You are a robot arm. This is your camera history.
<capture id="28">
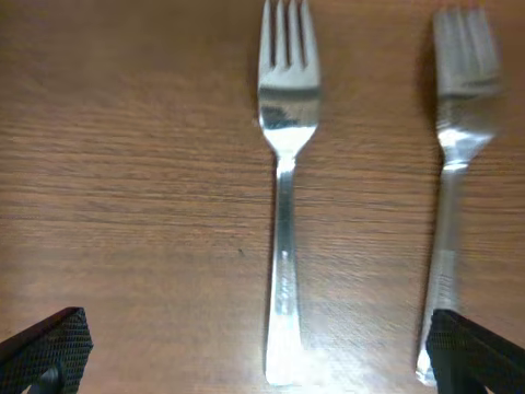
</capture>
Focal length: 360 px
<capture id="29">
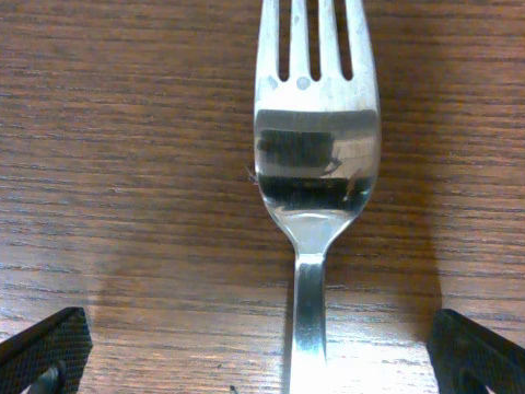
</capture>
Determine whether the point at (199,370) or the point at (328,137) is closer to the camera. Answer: The point at (328,137)
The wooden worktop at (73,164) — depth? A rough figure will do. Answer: About 93 mm
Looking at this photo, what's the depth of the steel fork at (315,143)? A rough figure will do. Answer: About 80 mm
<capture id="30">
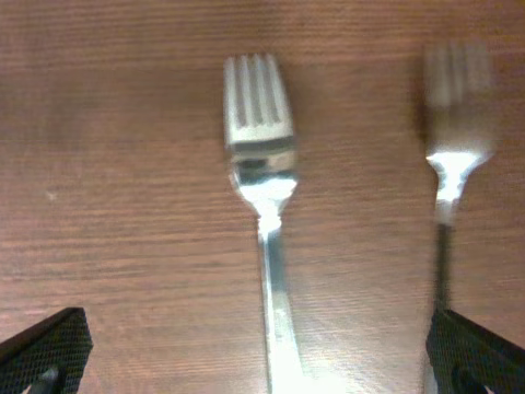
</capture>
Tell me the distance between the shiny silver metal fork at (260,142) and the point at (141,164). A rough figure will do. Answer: About 54 mm
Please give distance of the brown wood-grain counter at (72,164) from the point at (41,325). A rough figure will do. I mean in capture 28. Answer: About 103 mm
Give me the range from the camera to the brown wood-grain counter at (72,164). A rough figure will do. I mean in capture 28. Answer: About 163 mm
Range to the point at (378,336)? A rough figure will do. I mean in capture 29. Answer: About 100 mm
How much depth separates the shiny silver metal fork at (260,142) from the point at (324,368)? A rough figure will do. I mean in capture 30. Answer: About 27 mm
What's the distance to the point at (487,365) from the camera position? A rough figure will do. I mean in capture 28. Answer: About 72 mm
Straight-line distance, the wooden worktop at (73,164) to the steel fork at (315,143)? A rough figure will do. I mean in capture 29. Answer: About 64 mm
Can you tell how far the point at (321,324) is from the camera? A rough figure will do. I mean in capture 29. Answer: About 96 mm
